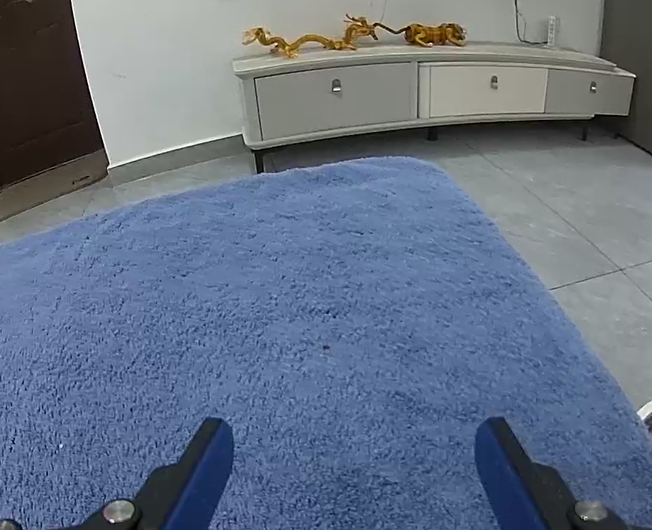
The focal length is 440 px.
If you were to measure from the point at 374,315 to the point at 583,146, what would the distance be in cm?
196.2

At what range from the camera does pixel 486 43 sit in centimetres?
168.8

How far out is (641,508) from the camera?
13.5cm

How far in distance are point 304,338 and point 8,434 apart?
19.9cm

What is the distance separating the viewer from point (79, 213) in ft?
5.214

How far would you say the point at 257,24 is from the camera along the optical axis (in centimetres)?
150.9

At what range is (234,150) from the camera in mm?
1782

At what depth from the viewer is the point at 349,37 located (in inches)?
59.34

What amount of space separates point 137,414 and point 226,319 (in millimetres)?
81

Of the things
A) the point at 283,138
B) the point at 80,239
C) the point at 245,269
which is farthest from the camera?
the point at 283,138

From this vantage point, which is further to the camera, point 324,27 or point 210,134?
point 210,134

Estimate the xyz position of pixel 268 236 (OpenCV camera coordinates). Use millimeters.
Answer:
(-44, -22, 330)

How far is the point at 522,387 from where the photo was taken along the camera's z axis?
0.657ft

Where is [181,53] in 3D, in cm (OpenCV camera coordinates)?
(-57.0, -83.9, 151.2)

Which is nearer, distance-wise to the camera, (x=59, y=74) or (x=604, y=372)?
(x=604, y=372)

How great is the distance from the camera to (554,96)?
5.328 feet

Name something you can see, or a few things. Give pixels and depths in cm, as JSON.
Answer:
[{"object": "low cabinet", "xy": [432, 88], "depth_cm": 152.6}, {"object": "blue fleece cloth", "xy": [234, 341], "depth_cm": 24.7}]

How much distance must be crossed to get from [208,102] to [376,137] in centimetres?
71.5
